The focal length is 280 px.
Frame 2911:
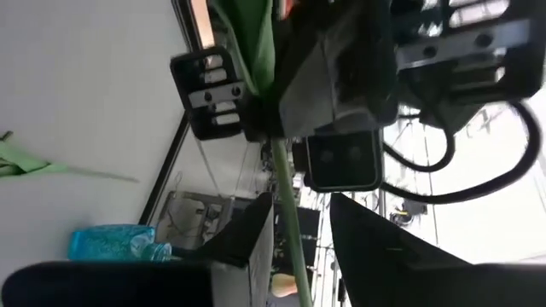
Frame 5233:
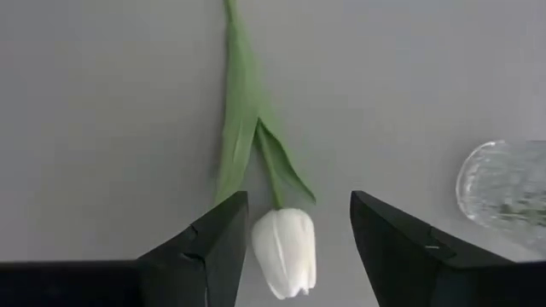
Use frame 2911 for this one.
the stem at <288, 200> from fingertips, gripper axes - 0.6 cm to the left, then 0.8 cm up, then 1.3 cm back
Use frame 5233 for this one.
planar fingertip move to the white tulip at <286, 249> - 0.5 cm to the left, then 3.8 cm down
